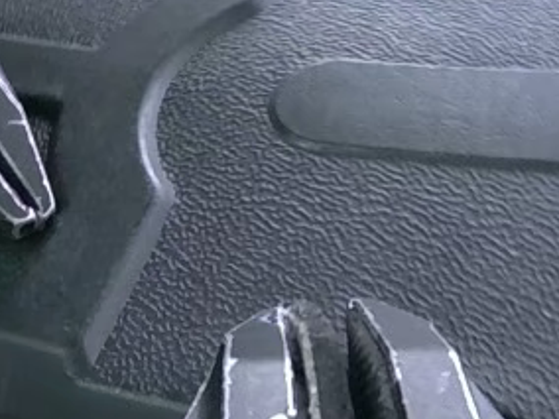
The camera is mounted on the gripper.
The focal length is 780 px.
point (372, 296) or point (166, 4) nearer to camera
point (372, 296)

point (317, 87) or point (60, 325) nearer to camera
point (60, 325)

point (115, 120) or point (126, 292) nearer to camera
point (126, 292)

Depth reading at point (495, 351)? Give it in centimeters. Round it.
10 cm

